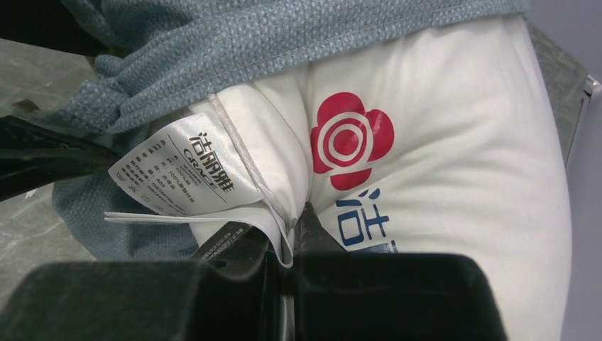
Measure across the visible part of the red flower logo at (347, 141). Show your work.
True size ≈ 3.8 cm
Endpoints: (317, 118), (373, 160)
Apparent size = √((373 - 317)² + (160 - 118)²) = 70 px
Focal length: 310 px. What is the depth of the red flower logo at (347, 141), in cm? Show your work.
Distance = focal length · true size / apparent size = 310 · 3.8 / 70 = 16.8 cm
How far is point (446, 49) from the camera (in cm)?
16.0
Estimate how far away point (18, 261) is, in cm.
28.0
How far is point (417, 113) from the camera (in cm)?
16.1
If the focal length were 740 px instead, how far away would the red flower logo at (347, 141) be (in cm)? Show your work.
Distance = focal length · true size / apparent size = 740 · 3.8 / 70 = 40.2 cm
